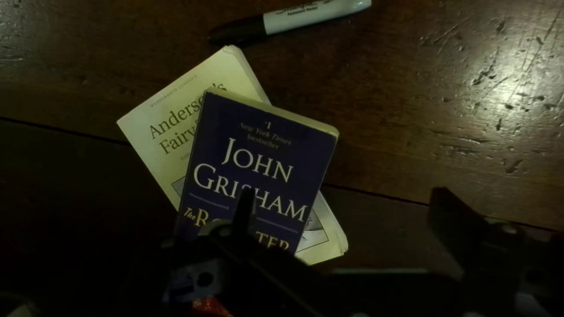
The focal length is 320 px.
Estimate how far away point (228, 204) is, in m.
0.260
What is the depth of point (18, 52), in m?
0.325
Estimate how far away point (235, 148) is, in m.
0.249
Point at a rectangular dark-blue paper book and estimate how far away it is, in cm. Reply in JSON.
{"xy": [263, 148], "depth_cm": 24.5}
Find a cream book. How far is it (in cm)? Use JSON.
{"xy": [157, 126], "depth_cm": 29.0}
